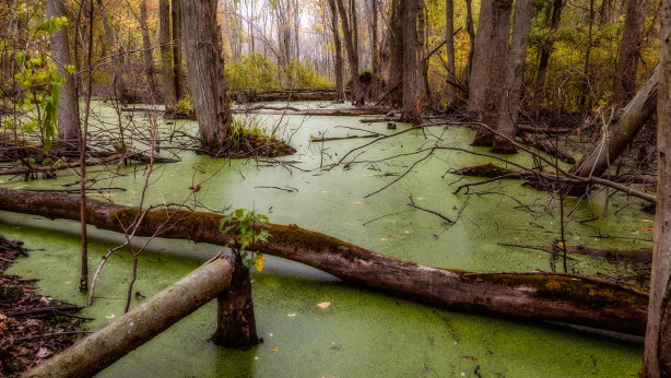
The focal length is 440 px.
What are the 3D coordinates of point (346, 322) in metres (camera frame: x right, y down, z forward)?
(0.05, 0.64, 2.09)

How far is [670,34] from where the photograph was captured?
3.98ft

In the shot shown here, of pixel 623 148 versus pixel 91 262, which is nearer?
pixel 91 262

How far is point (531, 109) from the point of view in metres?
8.29

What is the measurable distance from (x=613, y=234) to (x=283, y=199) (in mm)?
2523

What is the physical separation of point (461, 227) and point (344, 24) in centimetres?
1106

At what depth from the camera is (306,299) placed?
7.55 ft

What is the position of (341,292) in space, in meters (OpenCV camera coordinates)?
(0.03, 0.56, 2.37)

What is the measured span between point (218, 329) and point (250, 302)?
0.64ft

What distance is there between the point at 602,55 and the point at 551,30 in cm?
101

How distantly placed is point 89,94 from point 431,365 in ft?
6.69

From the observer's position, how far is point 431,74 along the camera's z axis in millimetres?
16954

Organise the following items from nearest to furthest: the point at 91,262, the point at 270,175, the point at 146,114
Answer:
1. the point at 91,262
2. the point at 270,175
3. the point at 146,114

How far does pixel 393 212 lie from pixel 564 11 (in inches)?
440

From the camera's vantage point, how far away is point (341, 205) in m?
3.82

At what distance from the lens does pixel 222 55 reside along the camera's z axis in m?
5.65

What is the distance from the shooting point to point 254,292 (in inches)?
93.8

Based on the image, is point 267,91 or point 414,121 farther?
point 267,91

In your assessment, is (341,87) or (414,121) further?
(341,87)

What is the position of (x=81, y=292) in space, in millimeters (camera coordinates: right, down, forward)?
(-1358, 551, 2272)

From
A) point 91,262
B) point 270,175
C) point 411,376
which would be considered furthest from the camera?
point 270,175

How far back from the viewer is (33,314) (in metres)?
1.97

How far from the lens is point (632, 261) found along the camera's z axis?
2.70m
